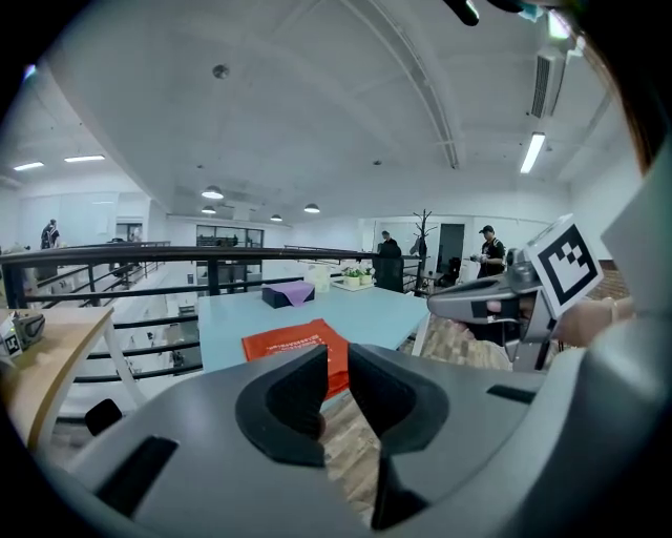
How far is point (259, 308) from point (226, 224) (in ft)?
19.236

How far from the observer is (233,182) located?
420.5 centimetres

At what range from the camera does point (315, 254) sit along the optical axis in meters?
1.274

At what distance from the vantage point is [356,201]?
4642 mm

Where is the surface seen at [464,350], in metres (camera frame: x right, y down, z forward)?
(1.523, 1.006, 1.473)

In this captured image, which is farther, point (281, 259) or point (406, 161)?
point (406, 161)

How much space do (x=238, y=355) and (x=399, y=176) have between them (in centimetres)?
486.1

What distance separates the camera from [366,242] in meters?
4.987

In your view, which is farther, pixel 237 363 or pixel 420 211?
pixel 420 211

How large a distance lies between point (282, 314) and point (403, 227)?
4.719 meters

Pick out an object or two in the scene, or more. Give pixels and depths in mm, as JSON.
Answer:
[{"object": "bag", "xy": [282, 342], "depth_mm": 404}]

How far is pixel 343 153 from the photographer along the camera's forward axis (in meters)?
3.406

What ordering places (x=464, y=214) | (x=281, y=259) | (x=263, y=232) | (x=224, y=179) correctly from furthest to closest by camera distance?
(x=263, y=232)
(x=224, y=179)
(x=464, y=214)
(x=281, y=259)

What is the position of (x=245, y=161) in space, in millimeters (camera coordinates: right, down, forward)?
(-2426, -2774, 3361)

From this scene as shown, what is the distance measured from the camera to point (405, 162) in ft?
11.302

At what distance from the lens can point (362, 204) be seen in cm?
457.9

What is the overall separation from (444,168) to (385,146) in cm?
163.1

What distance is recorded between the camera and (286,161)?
3647mm
